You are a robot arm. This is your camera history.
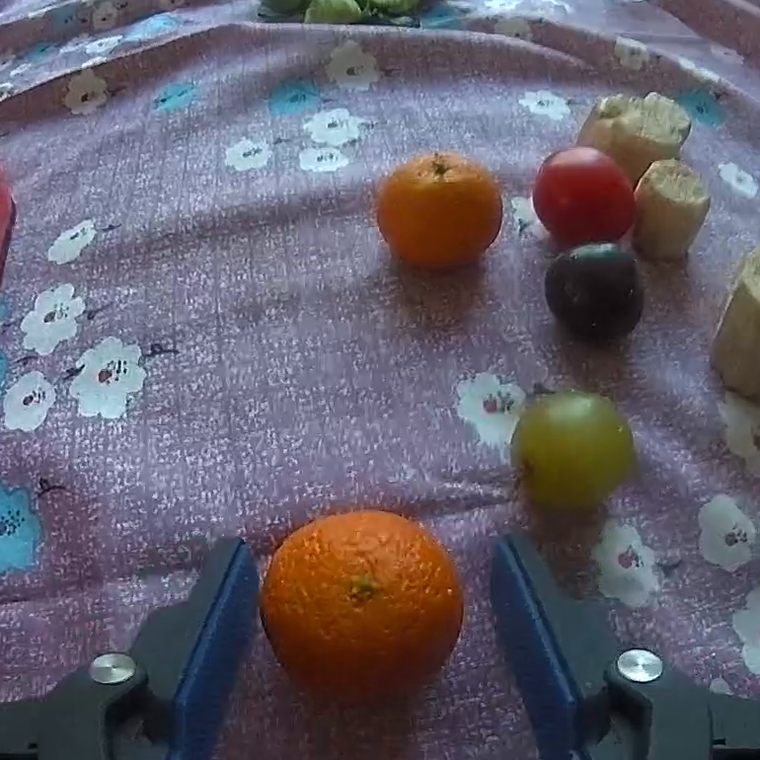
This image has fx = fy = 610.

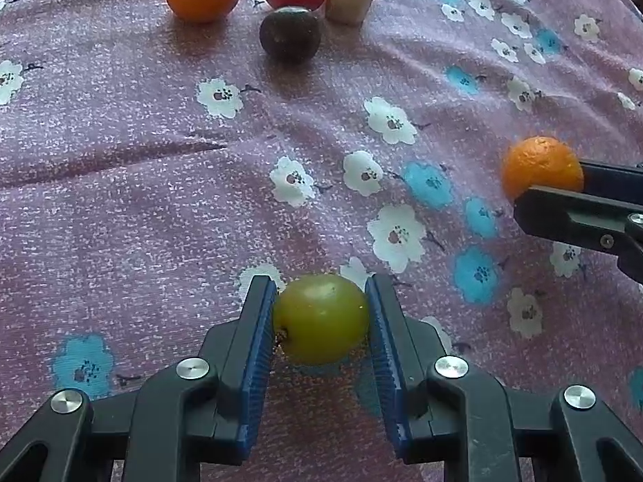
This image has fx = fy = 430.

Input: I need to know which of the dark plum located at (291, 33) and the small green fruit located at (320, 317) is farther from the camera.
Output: Farther: the dark plum
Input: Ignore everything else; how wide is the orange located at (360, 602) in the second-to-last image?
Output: Just about 3.5 cm.
